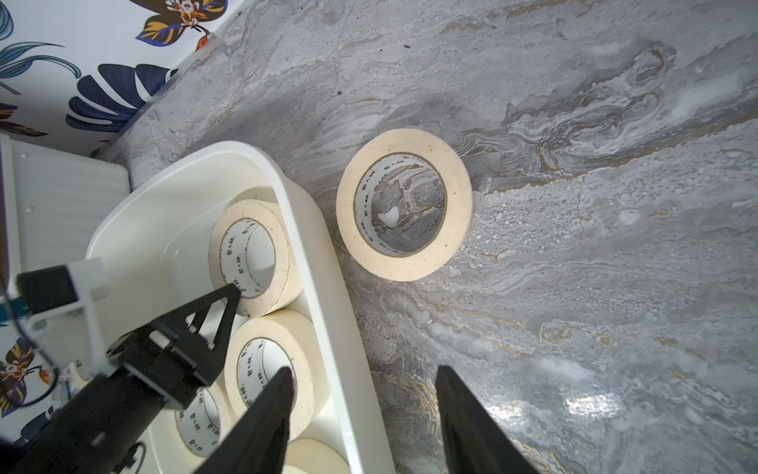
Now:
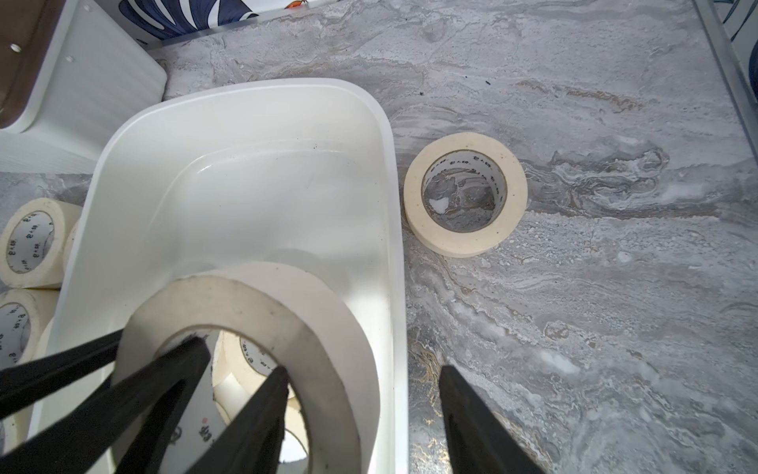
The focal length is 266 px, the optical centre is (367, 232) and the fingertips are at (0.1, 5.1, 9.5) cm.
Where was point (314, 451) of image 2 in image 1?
out of view
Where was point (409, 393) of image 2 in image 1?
[408, 429]
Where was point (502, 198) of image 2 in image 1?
[446, 196]
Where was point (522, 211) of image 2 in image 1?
[468, 210]
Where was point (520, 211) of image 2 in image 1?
[466, 211]
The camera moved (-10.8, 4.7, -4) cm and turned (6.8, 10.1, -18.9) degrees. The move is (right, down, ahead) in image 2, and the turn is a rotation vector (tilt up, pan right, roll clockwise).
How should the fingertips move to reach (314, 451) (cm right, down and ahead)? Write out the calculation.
Match in image 1: out of view, so can't triangulate
Depth ≈ 9.2 cm
Right of the camera ≈ -1.8 cm
Down from the camera ≈ 7.1 cm
Offset = (right, down, depth) - fingertips = (-1.8, 7.1, 9.2) - (0.1, 5.1, 9.5) = (-1.9, 2.0, -0.3) cm
Between the fingers? maybe
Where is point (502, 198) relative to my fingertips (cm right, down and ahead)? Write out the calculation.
Match in image 1: (446, 196)
Lens distortion: small
Without the rotation = (446, 196) rotated by (-6.8, -10.1, 18.9) degrees = (400, 247)
Disparity in x = 400 - 502 = -102 px
Pixels from centre = 400 - 367 = 33 px
Depth = (focal length · move right - pixels from centre · move ahead) / disparity = (266 · (-10.8) - 33 · (-4)) / (-102) = (-2872.8 - (-132)) / (-102) = -2740.8 / (-102) = 26.9 cm
Right of the camera ≈ 13.7 cm
Down from the camera ≈ -3.2 cm
Offset = (right, down, depth) - fingertips = (13.7, -3.2, 26.9) - (0.1, 5.1, 9.5) = (13.6, -8.3, 17.4) cm
Between the fingers? no
